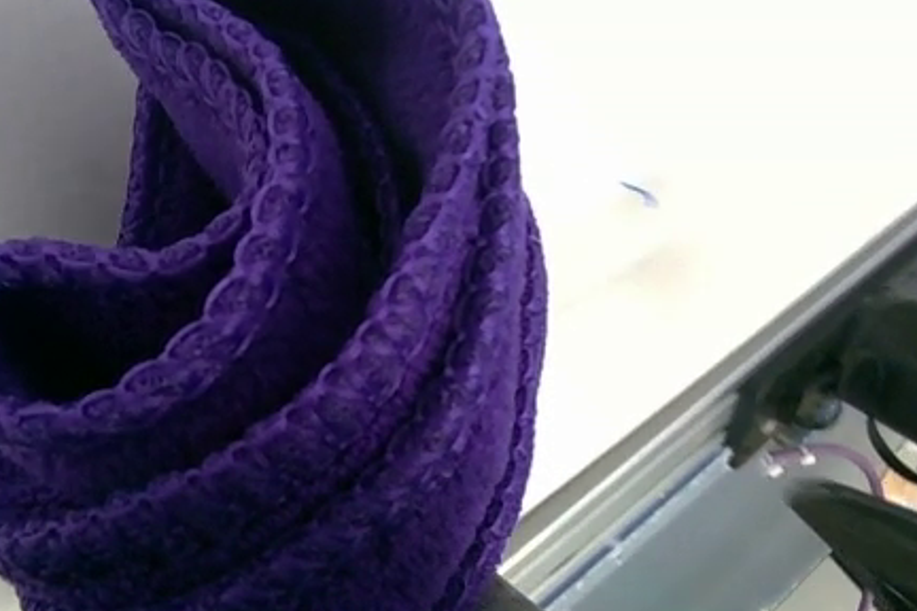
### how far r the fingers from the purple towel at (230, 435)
80 mm

